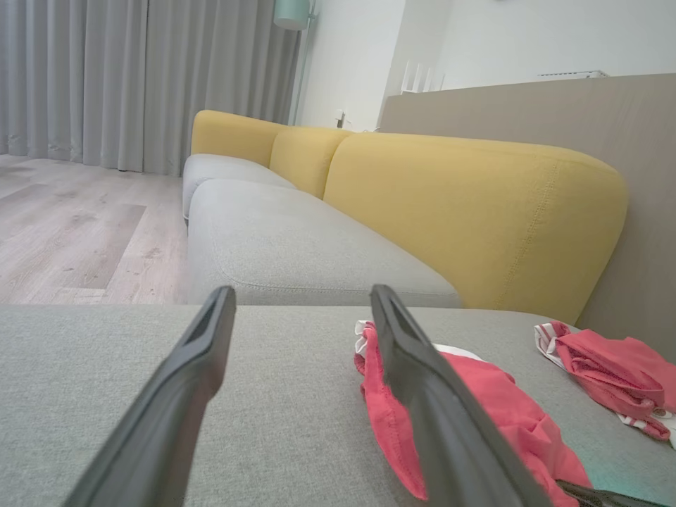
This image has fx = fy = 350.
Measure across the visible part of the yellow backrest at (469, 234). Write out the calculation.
True size ≈ 40.7 cm
Opposite edges: (460, 296), (484, 140)
Size in pixels = sqrt((484 - 460)^2 + (296 - 140)^2) = 158 px
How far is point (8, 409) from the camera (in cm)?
21.7
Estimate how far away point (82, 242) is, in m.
1.443
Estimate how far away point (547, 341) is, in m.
0.434
